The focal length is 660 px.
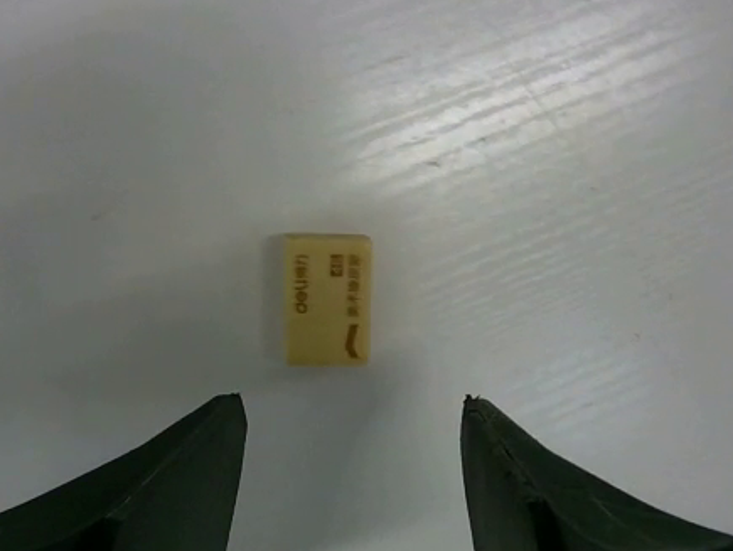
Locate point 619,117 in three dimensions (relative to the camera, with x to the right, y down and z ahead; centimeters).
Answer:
(6.5, -4.1, 17.3)

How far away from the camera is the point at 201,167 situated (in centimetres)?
16.5

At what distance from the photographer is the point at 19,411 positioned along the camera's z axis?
0.17 metres

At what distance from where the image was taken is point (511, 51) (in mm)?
167

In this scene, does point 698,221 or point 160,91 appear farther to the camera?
point 698,221

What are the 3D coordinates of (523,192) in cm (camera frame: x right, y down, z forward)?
(4.1, -2.1, 17.4)

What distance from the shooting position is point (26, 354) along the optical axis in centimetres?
16.9

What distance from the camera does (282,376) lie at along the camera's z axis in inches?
7.00

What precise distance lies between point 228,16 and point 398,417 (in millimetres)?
111

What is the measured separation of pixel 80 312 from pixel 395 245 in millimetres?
83

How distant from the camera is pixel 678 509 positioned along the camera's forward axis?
0.20m

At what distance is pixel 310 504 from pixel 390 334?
2.19 inches

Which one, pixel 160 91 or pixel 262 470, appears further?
pixel 262 470

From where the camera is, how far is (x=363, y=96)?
6.51 inches

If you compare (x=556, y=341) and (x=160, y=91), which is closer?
(x=160, y=91)

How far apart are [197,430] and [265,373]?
6.1 centimetres

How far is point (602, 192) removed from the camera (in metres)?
0.18

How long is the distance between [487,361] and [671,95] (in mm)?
84

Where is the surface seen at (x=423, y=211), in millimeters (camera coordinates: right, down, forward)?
(15, -16, 172)

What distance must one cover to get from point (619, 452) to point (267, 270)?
11.7cm

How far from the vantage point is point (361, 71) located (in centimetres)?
16.4
